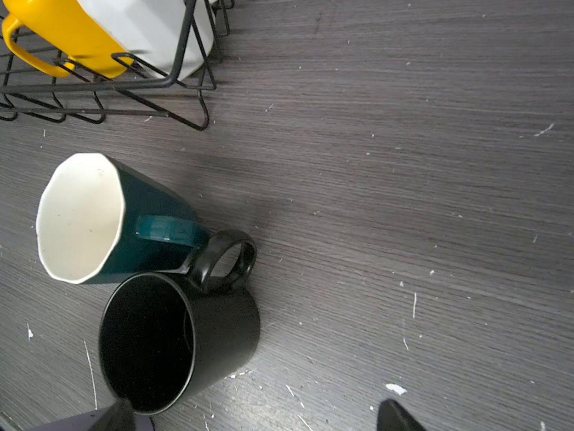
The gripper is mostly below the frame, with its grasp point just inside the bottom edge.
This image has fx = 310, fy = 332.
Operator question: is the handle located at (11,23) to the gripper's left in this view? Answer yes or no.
yes
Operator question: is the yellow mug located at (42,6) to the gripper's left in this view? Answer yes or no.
yes
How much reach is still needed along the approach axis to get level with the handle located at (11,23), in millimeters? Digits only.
258
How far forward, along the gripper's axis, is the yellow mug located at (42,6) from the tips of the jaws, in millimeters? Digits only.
232
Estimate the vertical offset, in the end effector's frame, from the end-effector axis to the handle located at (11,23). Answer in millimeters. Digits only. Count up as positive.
124
